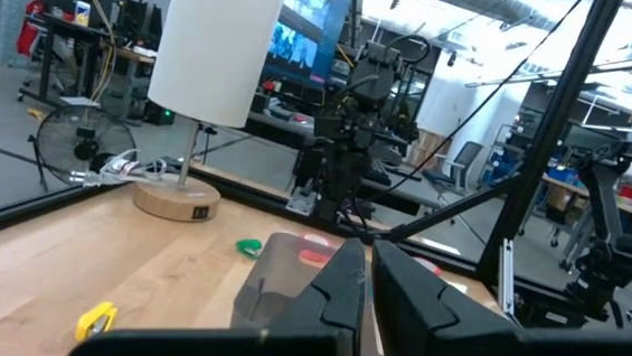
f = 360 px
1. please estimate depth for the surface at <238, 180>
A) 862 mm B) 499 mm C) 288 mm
A
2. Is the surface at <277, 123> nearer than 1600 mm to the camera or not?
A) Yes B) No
A
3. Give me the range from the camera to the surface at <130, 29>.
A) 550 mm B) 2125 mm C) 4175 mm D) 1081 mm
C
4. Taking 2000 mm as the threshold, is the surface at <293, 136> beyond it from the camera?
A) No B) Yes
A
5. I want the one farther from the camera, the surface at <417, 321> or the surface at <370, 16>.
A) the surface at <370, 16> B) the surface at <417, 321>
A
